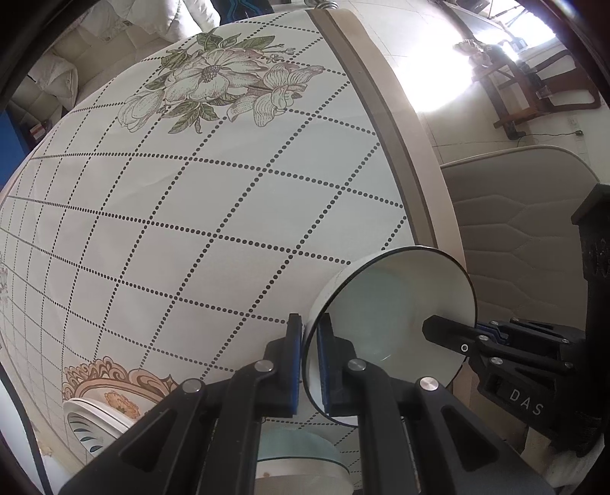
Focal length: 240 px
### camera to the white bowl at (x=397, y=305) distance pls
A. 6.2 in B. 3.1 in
A

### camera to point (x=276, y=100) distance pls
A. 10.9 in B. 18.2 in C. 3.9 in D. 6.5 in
D

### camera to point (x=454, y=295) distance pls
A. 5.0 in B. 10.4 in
A

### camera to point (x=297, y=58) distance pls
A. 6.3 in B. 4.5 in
A

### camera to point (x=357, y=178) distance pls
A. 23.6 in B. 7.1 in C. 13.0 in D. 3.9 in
B

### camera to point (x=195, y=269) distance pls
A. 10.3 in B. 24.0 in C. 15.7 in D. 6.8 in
D

